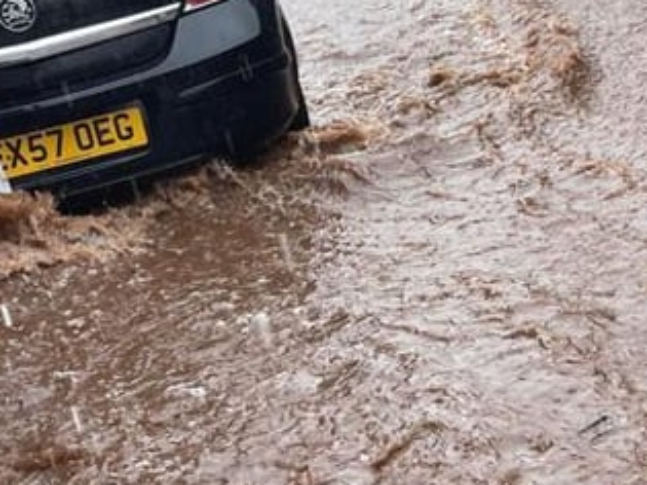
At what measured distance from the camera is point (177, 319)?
5046 millimetres

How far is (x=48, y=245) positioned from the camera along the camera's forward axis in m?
5.79

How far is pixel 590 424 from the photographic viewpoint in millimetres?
3622

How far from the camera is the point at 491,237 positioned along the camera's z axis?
5149 mm

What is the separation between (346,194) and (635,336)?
217 centimetres

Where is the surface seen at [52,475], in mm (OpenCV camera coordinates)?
(-724, 625, 4093)

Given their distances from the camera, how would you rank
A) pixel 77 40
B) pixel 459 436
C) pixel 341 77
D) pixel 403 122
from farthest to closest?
pixel 341 77, pixel 403 122, pixel 77 40, pixel 459 436

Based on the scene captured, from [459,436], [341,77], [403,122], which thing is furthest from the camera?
[341,77]

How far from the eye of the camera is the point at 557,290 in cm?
451

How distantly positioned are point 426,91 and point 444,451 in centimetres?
393

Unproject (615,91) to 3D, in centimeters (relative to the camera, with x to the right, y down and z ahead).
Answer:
(130, -67, 666)

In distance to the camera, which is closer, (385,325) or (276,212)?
(385,325)

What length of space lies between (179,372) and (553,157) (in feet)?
6.60

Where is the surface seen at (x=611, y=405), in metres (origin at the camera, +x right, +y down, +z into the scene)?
(0.71, 0.40, 3.69)

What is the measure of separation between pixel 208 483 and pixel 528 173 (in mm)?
2397

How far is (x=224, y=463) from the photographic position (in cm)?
390

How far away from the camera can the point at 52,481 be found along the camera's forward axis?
4053mm

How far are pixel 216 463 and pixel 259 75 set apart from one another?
253 cm

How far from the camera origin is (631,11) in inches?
325

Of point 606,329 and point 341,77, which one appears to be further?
point 341,77

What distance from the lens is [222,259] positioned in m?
5.54

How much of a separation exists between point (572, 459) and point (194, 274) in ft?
7.42

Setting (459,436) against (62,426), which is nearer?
(459,436)
